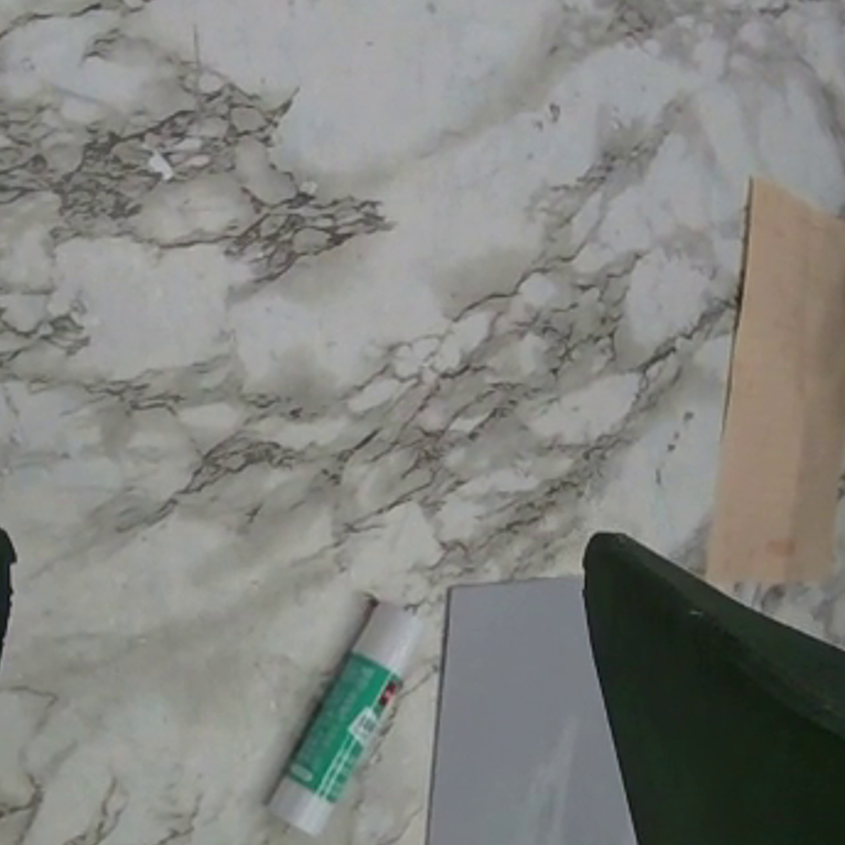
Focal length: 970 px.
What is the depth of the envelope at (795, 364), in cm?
54.5
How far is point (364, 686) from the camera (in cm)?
33.1
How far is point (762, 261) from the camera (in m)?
0.508
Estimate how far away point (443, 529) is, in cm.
37.2
